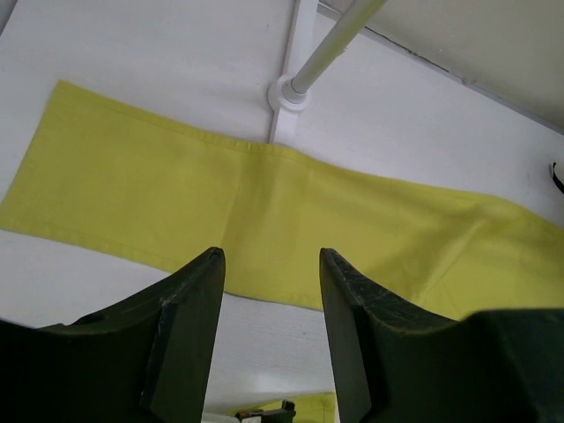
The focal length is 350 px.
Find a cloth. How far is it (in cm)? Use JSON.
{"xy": [118, 180], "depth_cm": 41.8}
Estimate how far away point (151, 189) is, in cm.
42.8
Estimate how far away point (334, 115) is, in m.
0.526
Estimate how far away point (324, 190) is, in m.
0.499
